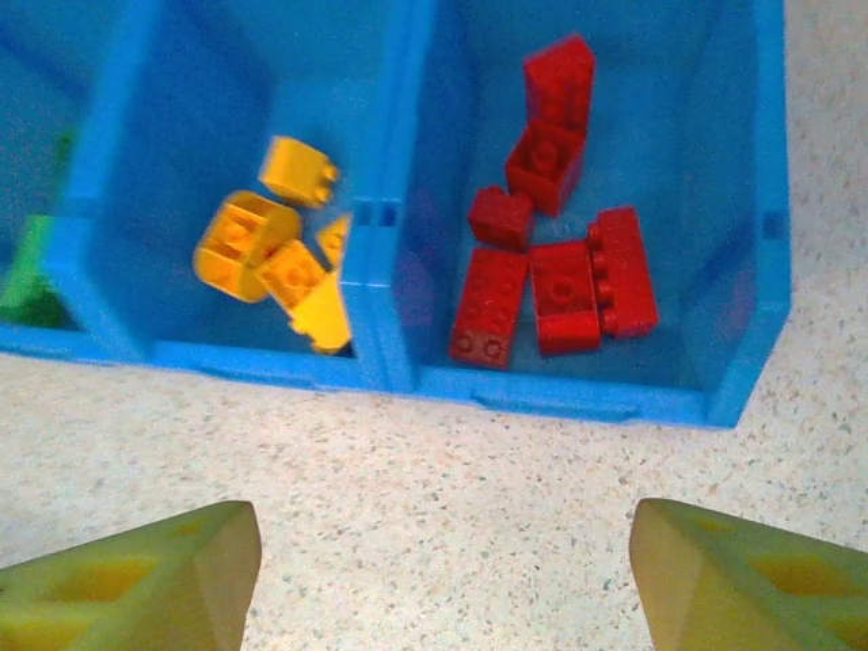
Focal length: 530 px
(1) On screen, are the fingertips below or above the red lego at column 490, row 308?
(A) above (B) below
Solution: B
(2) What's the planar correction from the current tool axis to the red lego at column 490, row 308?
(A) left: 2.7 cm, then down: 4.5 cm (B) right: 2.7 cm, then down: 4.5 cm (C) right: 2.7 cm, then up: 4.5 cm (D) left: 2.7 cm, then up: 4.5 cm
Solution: B
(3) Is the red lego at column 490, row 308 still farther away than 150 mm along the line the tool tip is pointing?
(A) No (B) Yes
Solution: B
